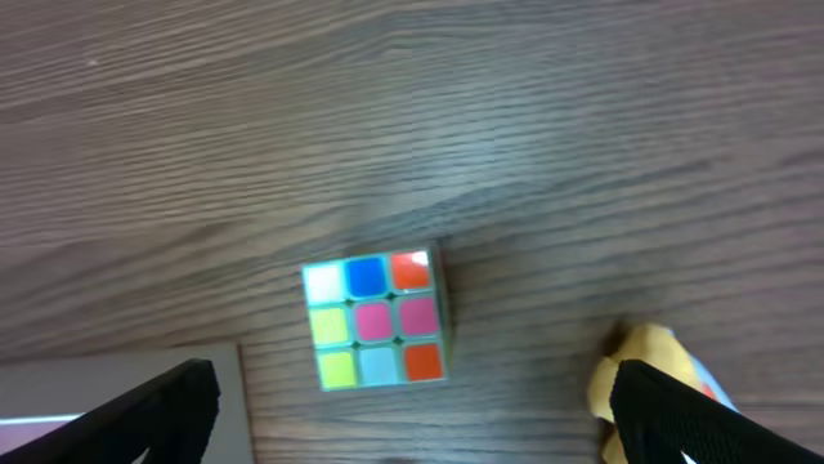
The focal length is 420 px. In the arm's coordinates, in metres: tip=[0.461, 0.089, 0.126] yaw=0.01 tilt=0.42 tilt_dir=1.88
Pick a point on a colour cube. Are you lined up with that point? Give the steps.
Colour cube: pixel (376, 294)
Spot straight below the gripper: (433, 309)
Gap right in the picture ≈ -0.024 m
Gap up in the picture ≈ 0.005 m
Picture right, in the arm's axes = (cos(yaw), sin(yaw)) = (cos(0.01), sin(0.01)) = (1.000, 0.010)
Picture up, in the arm's axes = (-sin(yaw), cos(yaw)) = (-0.010, 1.000)
Move = gap right · picture right + gap up · picture up = -0.024 · (1.000, 0.010) + 0.005 · (-0.010, 1.000) = (-0.024, 0.005) m
Goal = tip + move = (0.461, 0.089) + (-0.024, 0.005) = (0.437, 0.094) m
Distance to move = √((-0.024)² + 0.005²) = 0.025 m
Lined up (within 0.02 m)? 0.025 ≥ 0.02, so no
